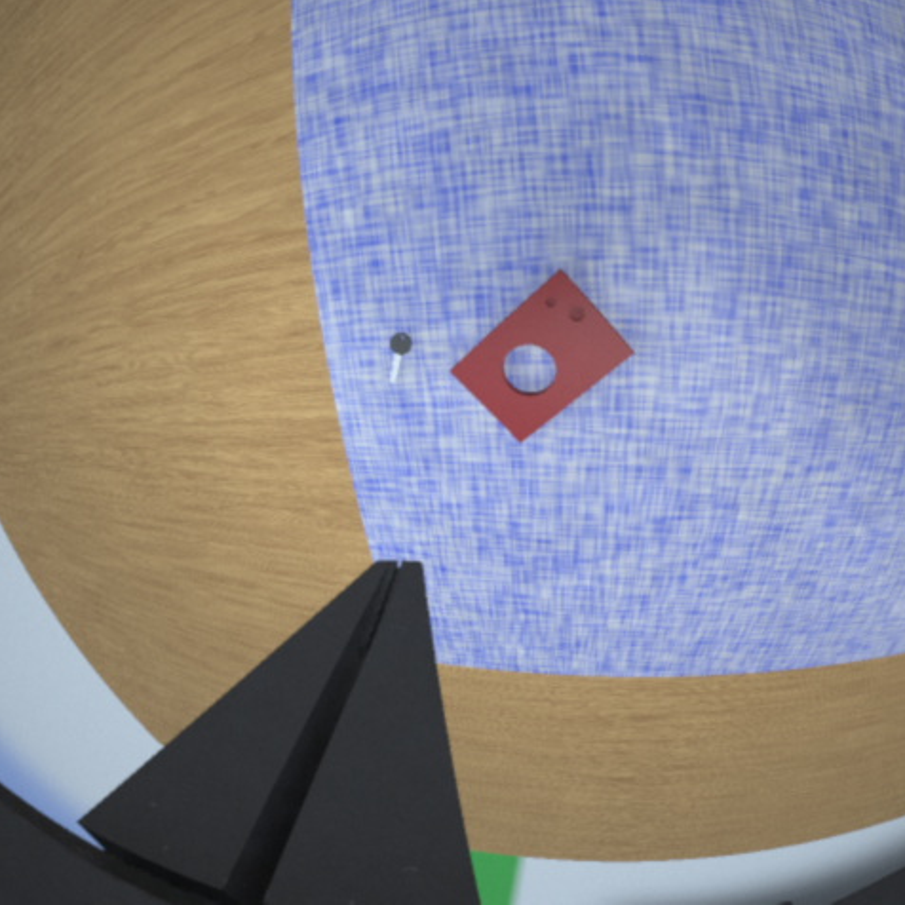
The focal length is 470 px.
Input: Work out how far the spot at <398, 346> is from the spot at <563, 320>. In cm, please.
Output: 13.1 centimetres.
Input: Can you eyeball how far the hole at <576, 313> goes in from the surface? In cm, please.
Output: 0.5 centimetres.
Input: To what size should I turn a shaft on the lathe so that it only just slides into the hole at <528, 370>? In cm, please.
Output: 4.0 centimetres.
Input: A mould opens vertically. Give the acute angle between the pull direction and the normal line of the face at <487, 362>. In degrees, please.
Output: 0°.
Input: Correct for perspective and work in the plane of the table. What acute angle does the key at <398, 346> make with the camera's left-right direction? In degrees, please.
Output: 84°.
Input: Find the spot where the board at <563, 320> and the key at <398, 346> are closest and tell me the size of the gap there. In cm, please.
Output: 3.6 centimetres.
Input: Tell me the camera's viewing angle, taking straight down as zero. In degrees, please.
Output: 31°.
